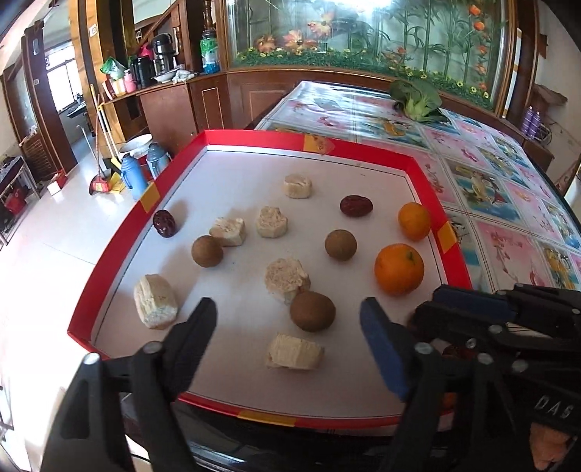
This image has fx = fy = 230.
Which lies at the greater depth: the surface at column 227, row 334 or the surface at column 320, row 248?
The surface at column 320, row 248
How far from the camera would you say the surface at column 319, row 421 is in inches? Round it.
Approximately 3 inches
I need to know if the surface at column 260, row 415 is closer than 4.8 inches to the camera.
Yep
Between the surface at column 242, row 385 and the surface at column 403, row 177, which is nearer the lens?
The surface at column 242, row 385
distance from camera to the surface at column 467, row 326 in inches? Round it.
Approximately 3 inches
